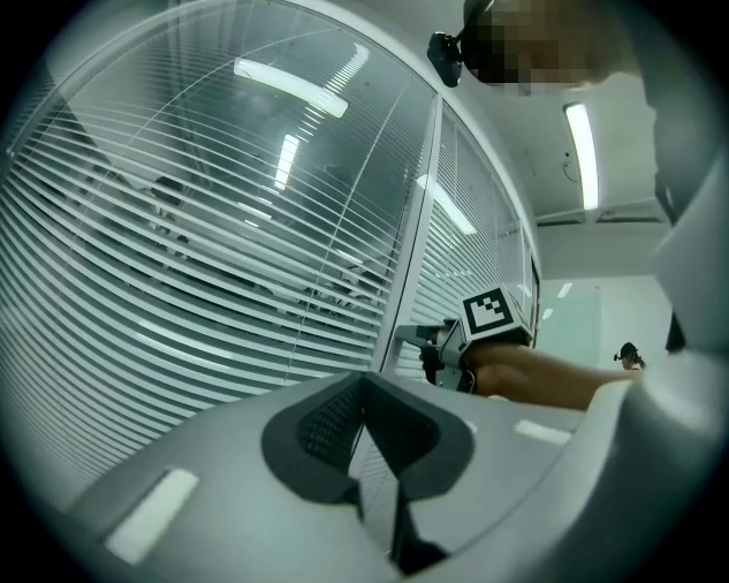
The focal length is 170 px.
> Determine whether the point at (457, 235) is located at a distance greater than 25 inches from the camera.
no
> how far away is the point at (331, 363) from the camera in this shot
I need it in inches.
~10.5 inches
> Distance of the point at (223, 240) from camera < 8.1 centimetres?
no
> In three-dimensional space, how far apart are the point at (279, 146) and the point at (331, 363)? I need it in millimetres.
~365 millimetres
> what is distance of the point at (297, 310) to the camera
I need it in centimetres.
~24.2 centimetres
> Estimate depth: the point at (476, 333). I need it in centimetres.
~18.4 centimetres
